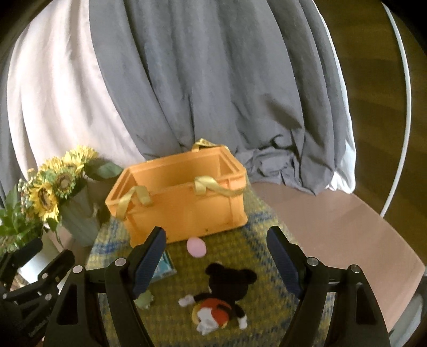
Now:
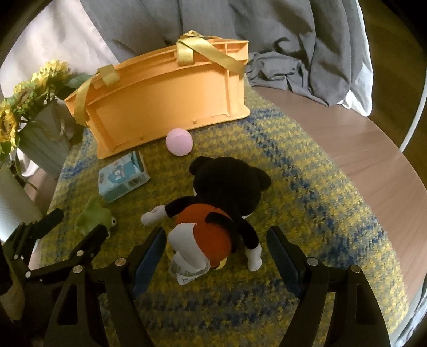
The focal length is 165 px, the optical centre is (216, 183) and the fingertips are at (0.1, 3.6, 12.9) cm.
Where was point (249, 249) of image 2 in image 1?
[239, 318]
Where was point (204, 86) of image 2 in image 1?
[213, 206]
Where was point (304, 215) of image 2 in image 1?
[278, 297]
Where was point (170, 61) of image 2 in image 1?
[189, 193]
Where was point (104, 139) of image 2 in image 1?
[137, 235]
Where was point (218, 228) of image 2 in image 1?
[223, 310]
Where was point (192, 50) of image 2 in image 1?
[205, 186]
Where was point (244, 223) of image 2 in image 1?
[237, 306]
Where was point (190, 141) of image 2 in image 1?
[204, 247]
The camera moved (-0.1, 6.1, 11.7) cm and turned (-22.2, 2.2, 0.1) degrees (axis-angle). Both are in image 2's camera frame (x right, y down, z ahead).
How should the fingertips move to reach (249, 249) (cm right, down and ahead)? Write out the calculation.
In image 1: (239, 318)
Lens distortion: too large to triangulate
Estimated depth ≈ 12.1 cm
Right of the camera ≈ 2.6 cm
Down from the camera ≈ 5.2 cm
Offset = (right, down, depth) - fingertips = (2.6, 5.2, 12.1) - (0.1, 3.6, 12.9) = (2.5, 1.6, -0.8) cm
Is that point where the fingertips would close? maybe
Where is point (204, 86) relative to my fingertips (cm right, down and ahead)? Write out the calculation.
In image 1: (213, 206)
Lens distortion: too large to triangulate
Estimated depth ≈ 21.6 cm
Right of the camera ≈ -1.8 cm
Down from the camera ≈ -14.5 cm
Offset = (right, down, depth) - fingertips = (-1.8, -14.5, 21.6) - (0.1, 3.6, 12.9) = (-1.9, -18.1, 8.7) cm
Is that point where the fingertips would close? no
